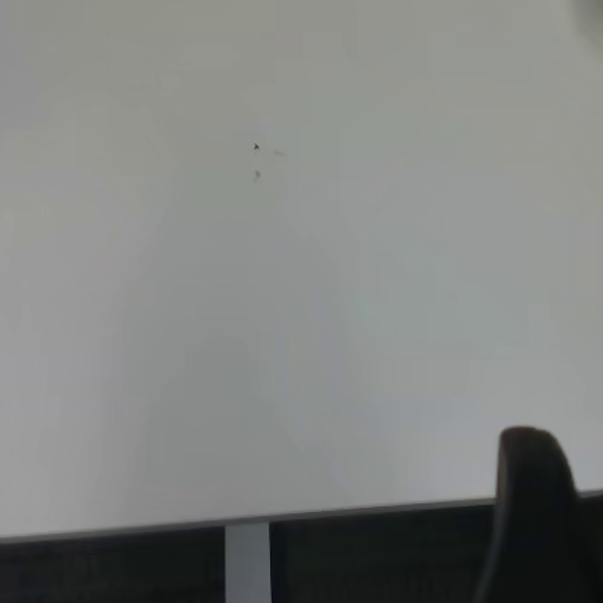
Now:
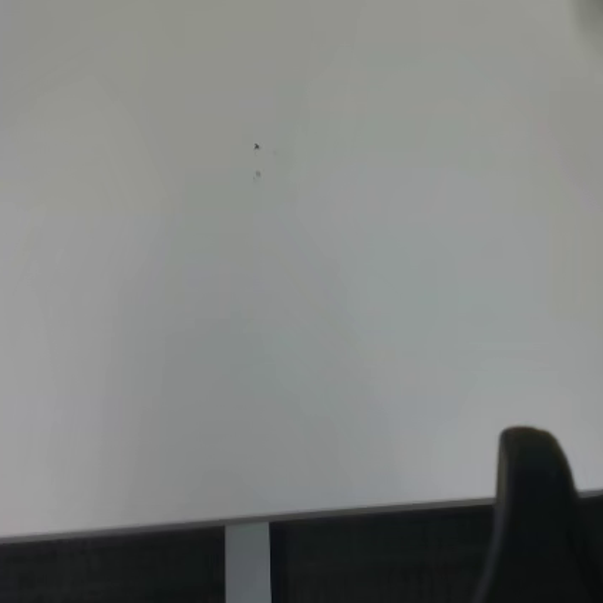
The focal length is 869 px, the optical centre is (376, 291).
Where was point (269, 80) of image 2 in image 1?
[268, 80]
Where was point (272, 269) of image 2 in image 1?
[271, 269]
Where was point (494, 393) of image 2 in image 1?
[493, 393]
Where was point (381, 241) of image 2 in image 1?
[380, 241]
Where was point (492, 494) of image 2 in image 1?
[492, 494]
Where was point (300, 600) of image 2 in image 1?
[301, 601]
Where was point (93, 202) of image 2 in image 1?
[91, 202]
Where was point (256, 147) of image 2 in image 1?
[256, 147]
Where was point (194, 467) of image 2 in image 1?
[192, 467]
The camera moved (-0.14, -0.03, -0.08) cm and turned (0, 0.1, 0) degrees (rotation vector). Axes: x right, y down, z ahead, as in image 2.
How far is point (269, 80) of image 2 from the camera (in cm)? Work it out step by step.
In image 1: (268, 80)
Lens distortion: small
Without the rotation = (268, 80) rotated by (0, -0.1, 0) degrees = (266, 80)
Shift in x = 266 - 269 = -3 px, too small to triangulate
Depth ≈ 57.8 cm
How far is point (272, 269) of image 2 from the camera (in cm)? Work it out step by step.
In image 1: (271, 269)
Lens distortion: small
Without the rotation = (271, 269) rotated by (0, -0.1, 0) degrees = (269, 269)
Shift in x = 269 - 272 = -3 px, too small to triangulate
Depth ≈ 52.0 cm
